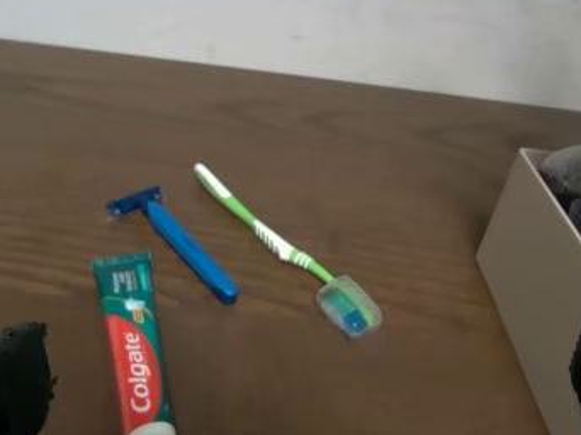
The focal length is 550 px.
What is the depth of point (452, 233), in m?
0.41
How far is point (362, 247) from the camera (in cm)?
38.7
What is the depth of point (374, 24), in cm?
59.5
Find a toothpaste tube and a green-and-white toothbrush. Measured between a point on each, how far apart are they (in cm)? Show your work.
Toothpaste tube: pixel (121, 272), depth ≈ 31.9 cm
Green-and-white toothbrush: pixel (344, 301), depth ≈ 32.0 cm
Gap in the image plane ≈ 13.0 cm
Depth gap = 32.0 − 31.9 = 0.1 cm
Straight-line distance = √(gap in the image plane² + depth gap²) = √(13.0² + 0.1²) = 13.0 cm
